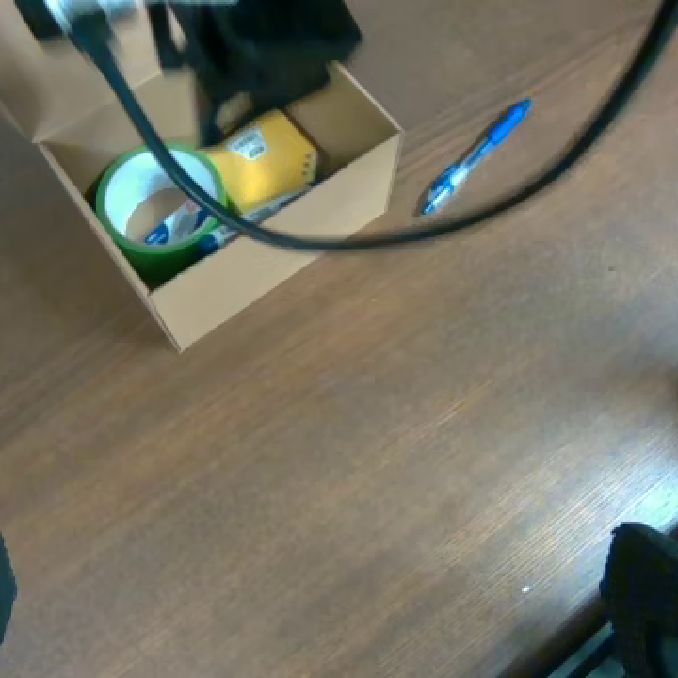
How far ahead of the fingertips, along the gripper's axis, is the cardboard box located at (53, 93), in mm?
About 342 mm.

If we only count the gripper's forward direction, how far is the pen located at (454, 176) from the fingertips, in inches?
Looks like 16.4 in.

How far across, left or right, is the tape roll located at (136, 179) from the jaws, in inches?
About 5.2 in left.

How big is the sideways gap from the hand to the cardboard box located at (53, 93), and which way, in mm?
Just about 165 mm left.

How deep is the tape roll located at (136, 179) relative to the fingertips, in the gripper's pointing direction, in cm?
Still 38.8 cm.

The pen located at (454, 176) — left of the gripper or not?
Nope.

